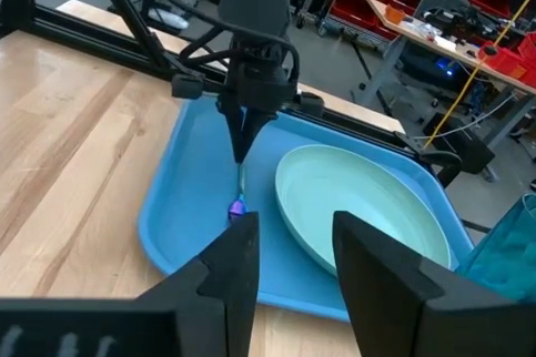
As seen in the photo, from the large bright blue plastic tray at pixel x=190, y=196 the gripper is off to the right.
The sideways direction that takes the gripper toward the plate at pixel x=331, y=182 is right.
